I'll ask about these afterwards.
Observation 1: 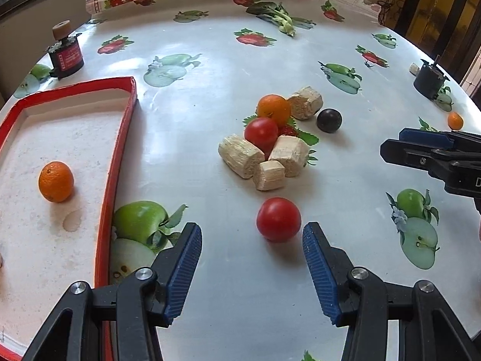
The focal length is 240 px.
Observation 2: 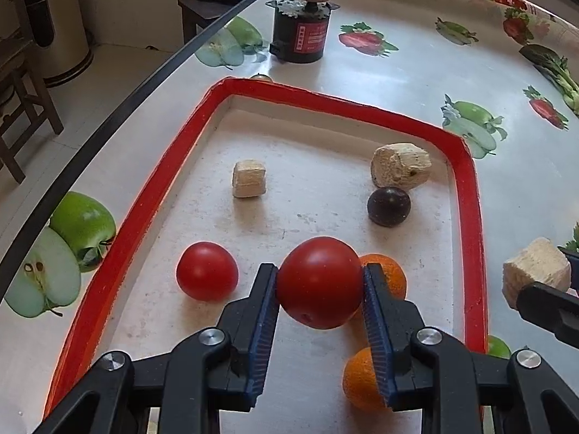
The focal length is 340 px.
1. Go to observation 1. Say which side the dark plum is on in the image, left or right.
right
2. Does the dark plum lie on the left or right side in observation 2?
right
